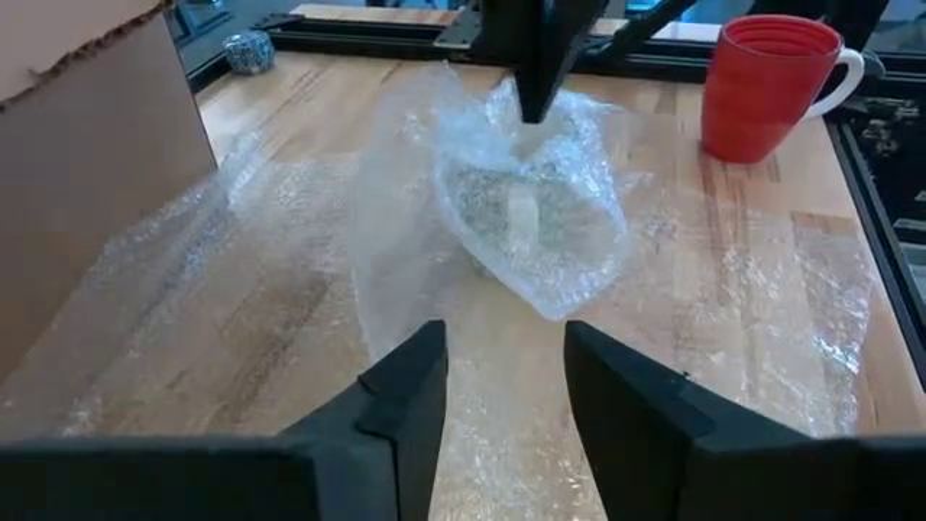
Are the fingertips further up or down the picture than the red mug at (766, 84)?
down
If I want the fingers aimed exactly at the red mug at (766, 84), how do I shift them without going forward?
right: 22.7 centimetres and up: 6.4 centimetres
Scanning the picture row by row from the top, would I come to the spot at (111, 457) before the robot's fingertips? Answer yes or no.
no
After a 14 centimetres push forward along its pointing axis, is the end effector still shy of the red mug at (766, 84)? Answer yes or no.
yes
